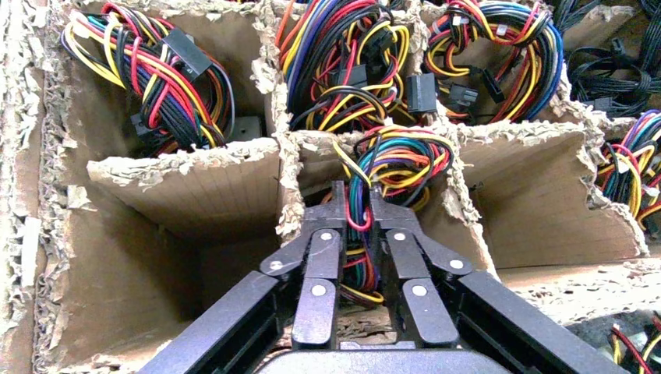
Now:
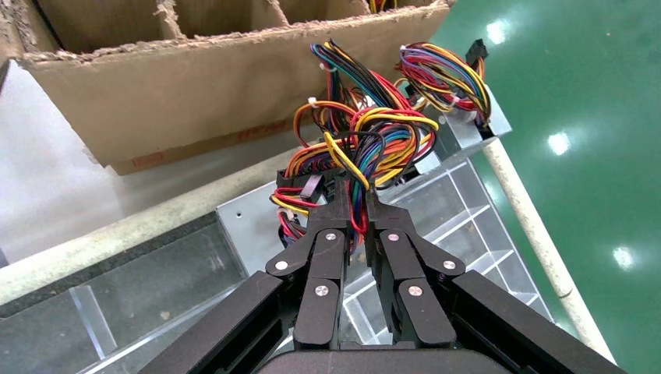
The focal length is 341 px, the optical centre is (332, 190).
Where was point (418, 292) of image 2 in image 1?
on the gripper
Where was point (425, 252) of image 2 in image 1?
on the gripper
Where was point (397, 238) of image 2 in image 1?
on the gripper
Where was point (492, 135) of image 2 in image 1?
out of view
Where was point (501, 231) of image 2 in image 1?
out of view
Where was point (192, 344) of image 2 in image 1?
on the gripper
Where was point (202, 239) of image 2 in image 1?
out of view
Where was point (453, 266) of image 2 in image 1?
on the gripper
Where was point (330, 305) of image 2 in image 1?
on the gripper
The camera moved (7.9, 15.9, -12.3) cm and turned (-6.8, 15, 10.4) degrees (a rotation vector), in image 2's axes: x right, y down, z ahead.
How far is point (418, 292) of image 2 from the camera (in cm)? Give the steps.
In image 1: it moves with the camera, so can't triangulate
Depth by eye ≈ 8.7 cm
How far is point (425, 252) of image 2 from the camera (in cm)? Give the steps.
In image 1: it moves with the camera, so can't triangulate
Depth by eye ≈ 10.7 cm
